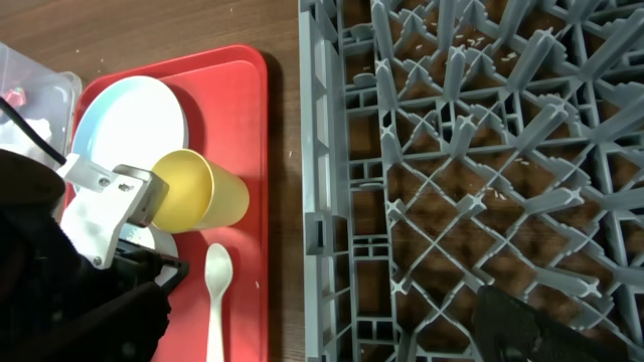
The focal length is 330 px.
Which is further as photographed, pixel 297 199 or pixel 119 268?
pixel 297 199

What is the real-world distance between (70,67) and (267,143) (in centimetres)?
37.8

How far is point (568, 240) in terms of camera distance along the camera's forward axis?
0.257m

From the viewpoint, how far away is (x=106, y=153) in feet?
1.424

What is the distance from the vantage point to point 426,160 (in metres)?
0.301

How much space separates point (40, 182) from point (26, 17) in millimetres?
594

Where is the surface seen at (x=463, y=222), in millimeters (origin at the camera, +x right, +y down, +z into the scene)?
(127, 37, 285)

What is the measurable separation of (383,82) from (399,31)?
0.105m

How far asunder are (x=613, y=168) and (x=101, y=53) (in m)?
0.624

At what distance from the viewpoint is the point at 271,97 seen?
37.2 centimetres

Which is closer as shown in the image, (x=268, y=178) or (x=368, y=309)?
(x=368, y=309)

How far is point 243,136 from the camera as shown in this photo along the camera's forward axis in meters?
0.374

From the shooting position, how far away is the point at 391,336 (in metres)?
0.282

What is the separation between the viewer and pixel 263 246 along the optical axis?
1.097 ft

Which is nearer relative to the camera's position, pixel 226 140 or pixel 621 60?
pixel 621 60

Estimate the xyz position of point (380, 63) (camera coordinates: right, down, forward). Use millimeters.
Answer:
(45, -85, 238)

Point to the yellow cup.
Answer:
[206, 191]

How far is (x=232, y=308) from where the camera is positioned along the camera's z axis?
1.118 feet
